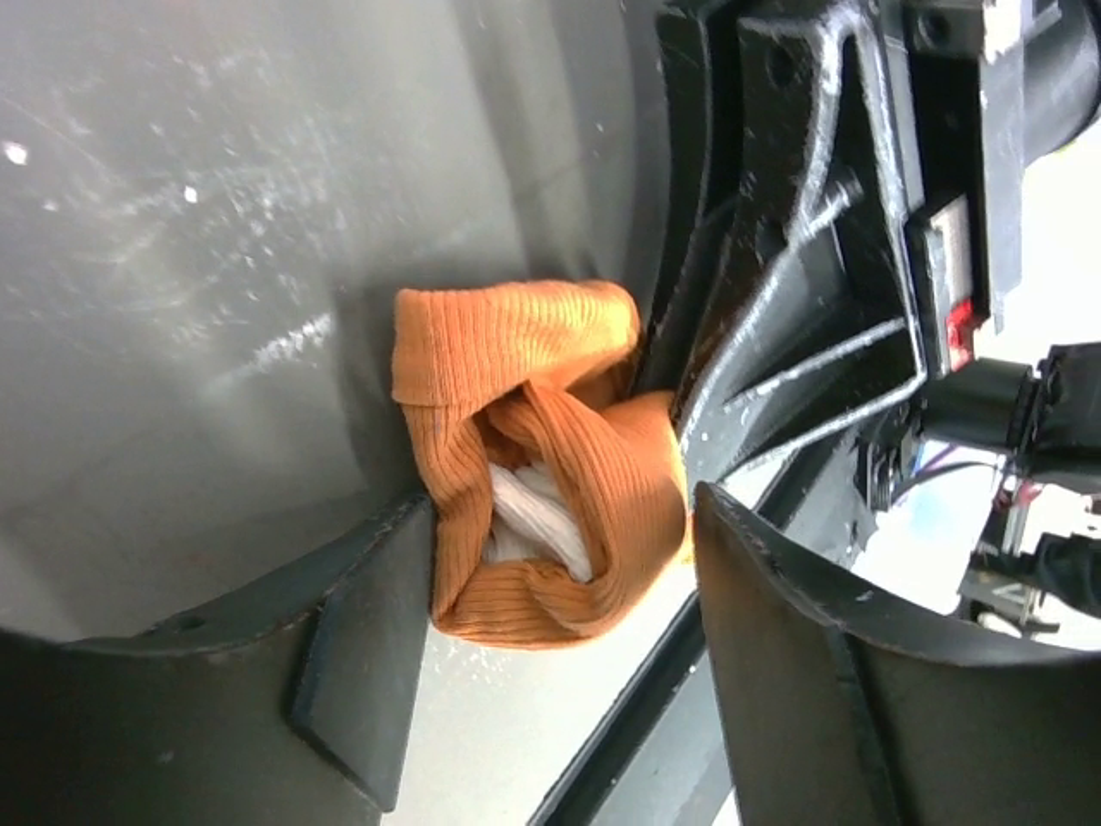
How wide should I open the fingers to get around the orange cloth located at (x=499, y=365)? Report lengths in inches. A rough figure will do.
Just about 2 in.
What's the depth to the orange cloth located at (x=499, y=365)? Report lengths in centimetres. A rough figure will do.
Maybe 13 cm.
